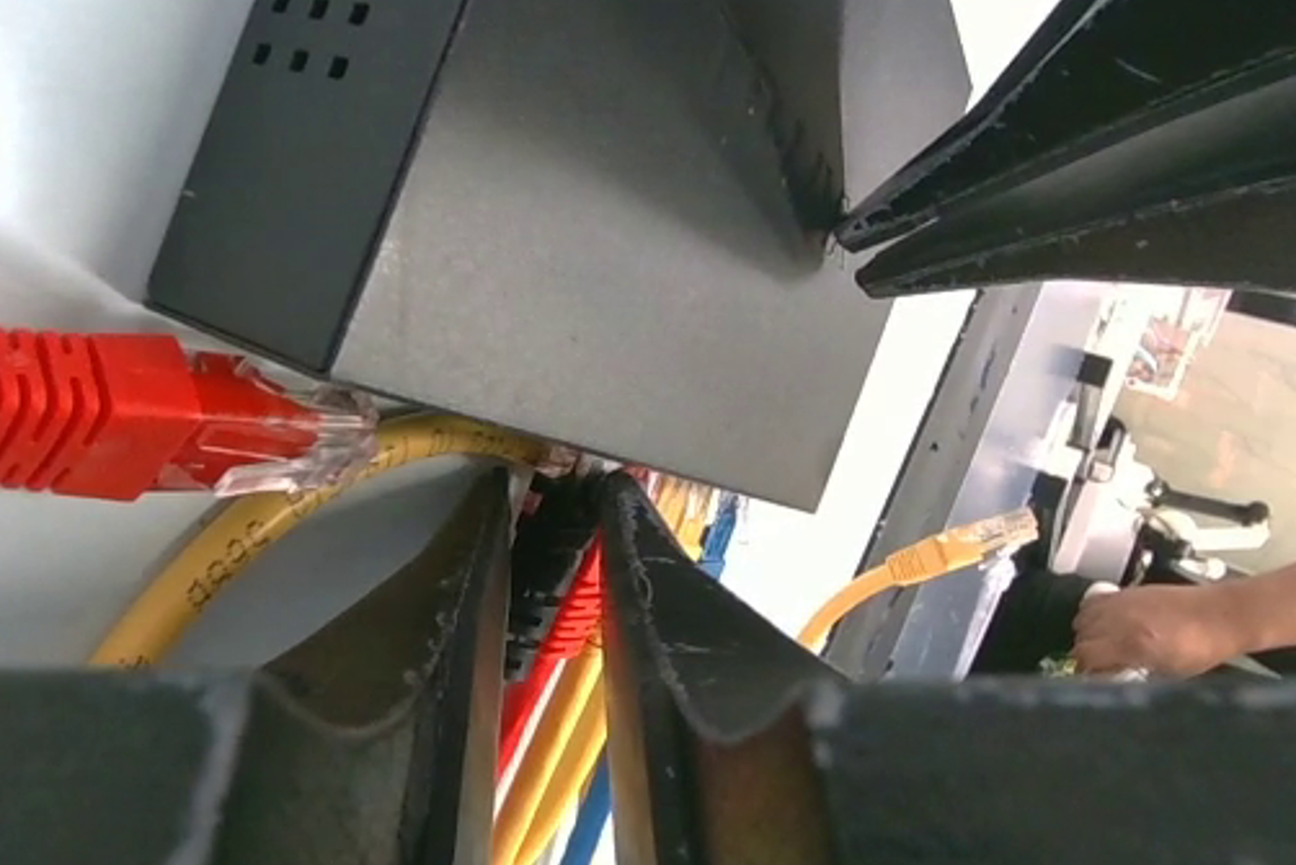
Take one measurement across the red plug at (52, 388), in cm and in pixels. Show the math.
True size ≈ 1.4 cm
Edge pixels: (47, 488), (55, 333)
Apparent size = √((55 - 47)² + (488 - 333)²) = 155 px
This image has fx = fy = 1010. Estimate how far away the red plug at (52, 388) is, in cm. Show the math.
Distance = focal length × true size / apparent size = 1010 × 1.4 / 155 = 9.1 cm
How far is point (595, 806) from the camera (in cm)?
22.6
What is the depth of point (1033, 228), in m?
0.145
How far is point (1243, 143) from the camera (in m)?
0.118
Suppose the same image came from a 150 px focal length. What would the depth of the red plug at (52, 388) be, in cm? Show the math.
Distance = focal length × true size / apparent size = 150 × 1.4 / 155 = 1.4 cm
